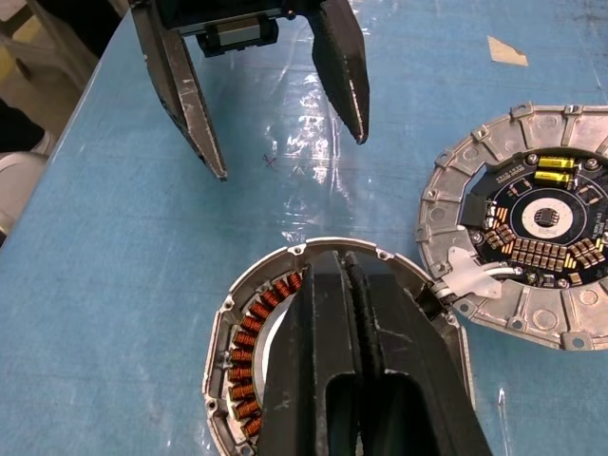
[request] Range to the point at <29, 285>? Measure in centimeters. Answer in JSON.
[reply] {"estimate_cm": 18.2}
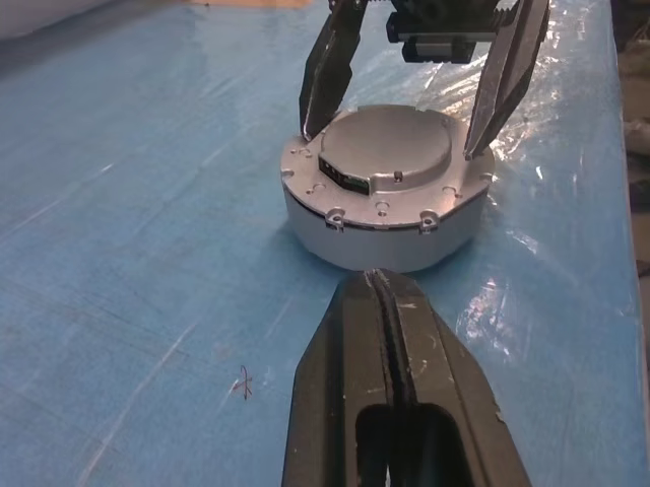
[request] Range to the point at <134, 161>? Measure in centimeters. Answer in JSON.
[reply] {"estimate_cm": 29.3}
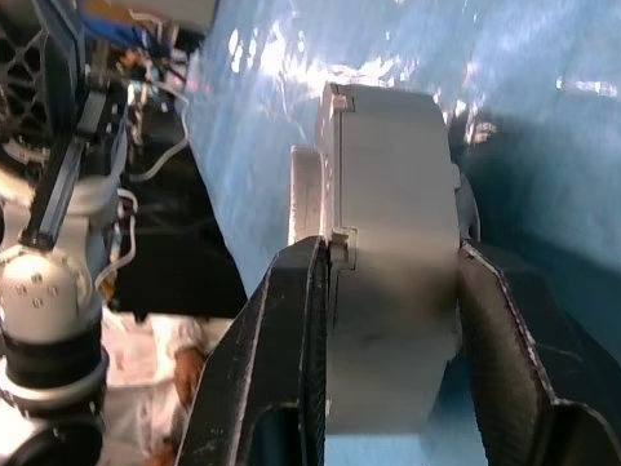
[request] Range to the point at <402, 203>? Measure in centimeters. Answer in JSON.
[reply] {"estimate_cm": 9.7}
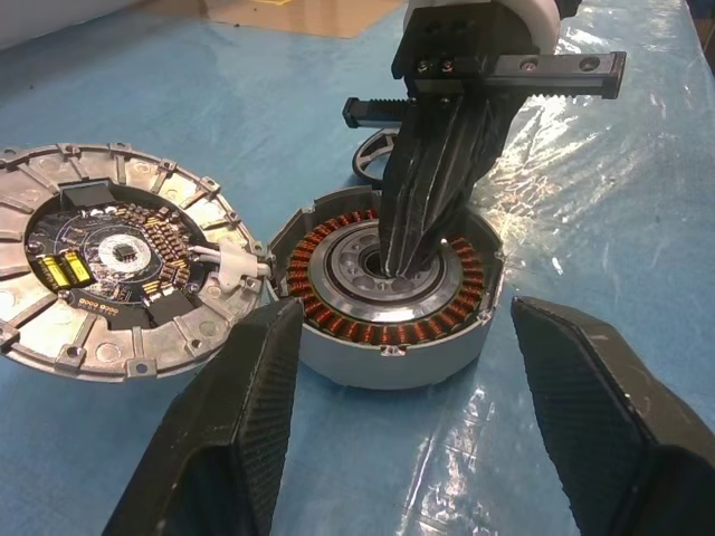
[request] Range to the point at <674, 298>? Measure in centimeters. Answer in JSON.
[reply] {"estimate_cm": 20.0}
